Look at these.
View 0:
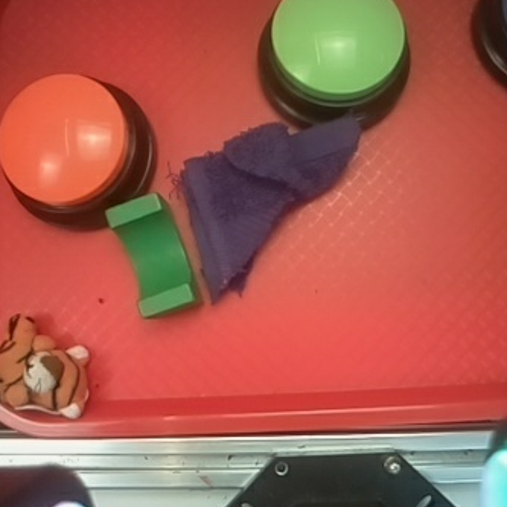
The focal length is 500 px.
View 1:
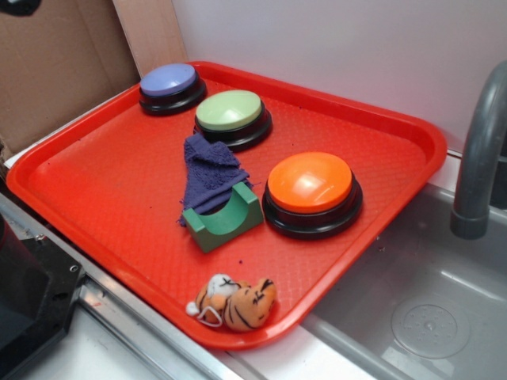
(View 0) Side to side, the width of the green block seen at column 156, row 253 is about 0.03 m.
